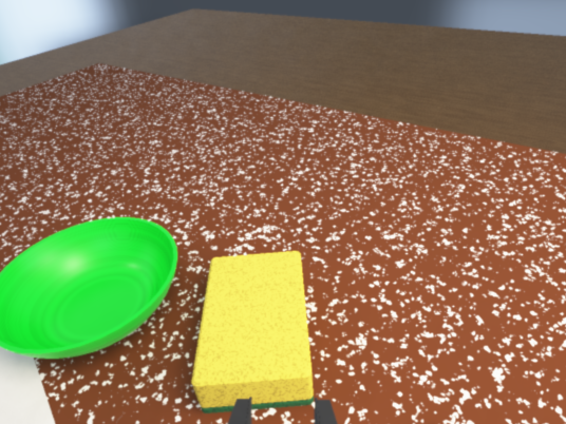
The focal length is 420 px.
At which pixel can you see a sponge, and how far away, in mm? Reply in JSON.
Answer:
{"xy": [253, 334], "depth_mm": 277}

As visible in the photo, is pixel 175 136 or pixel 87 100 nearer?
pixel 175 136

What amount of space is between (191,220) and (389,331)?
9.14 inches

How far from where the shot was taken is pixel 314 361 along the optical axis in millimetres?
296

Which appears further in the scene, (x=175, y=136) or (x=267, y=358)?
(x=175, y=136)

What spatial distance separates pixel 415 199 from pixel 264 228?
0.535 ft

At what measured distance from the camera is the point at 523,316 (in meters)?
0.311

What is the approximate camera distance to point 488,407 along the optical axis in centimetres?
26.0

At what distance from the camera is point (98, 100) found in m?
0.754

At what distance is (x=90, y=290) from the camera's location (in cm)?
36.5

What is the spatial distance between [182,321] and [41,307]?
11.7 cm

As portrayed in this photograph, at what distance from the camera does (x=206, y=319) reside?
0.954ft

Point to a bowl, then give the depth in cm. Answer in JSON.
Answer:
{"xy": [80, 288], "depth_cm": 36.7}

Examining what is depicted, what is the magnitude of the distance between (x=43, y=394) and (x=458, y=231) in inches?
14.28

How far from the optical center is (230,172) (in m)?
0.514

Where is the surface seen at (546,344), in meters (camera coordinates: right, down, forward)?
(0.185, 0.093, 0.291)

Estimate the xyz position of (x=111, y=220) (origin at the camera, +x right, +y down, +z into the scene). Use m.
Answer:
(-0.156, 0.008, 0.382)

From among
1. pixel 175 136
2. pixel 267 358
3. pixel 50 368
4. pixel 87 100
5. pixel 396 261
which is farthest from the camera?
pixel 87 100

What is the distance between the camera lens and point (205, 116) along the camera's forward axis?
66.0cm
